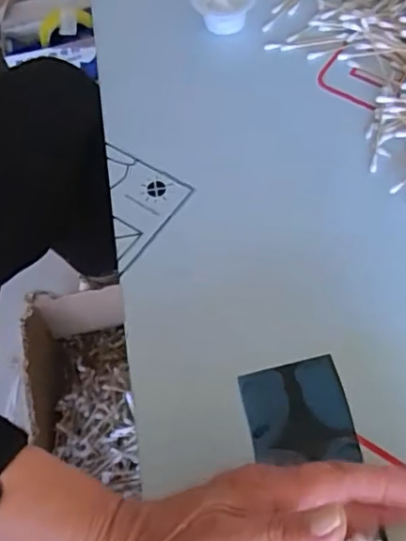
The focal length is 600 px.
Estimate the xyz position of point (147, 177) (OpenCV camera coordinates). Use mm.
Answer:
(-41, -70, 448)

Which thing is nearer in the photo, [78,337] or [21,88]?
[21,88]

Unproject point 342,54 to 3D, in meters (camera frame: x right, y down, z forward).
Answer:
(0.115, -0.178, 0.480)

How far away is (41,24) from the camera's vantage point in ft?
3.340

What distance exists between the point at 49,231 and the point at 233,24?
274 mm

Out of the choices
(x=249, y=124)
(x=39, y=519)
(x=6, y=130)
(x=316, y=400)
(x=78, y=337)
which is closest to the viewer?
(x=39, y=519)

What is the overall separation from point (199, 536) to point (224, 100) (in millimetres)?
333

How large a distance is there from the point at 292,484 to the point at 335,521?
0.037 meters

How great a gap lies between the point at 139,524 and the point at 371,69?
1.244 ft

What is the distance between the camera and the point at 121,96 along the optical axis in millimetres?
501

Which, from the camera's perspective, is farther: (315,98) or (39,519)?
(315,98)

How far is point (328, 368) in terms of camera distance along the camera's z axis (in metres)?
0.375

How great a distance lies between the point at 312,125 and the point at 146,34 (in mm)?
177

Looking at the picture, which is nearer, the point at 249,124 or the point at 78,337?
the point at 249,124

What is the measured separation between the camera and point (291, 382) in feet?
1.217

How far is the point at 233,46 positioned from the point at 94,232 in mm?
231

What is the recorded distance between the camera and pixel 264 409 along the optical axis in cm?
36.6

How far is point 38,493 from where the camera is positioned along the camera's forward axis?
278mm

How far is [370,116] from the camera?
1.462 ft

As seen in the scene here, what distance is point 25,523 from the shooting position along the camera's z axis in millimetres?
270

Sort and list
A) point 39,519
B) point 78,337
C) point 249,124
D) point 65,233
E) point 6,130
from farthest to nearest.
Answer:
1. point 78,337
2. point 65,233
3. point 6,130
4. point 249,124
5. point 39,519

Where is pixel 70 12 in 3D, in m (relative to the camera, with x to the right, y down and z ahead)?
(-0.225, -0.443, 1.017)

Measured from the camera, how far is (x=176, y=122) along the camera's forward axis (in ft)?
1.574
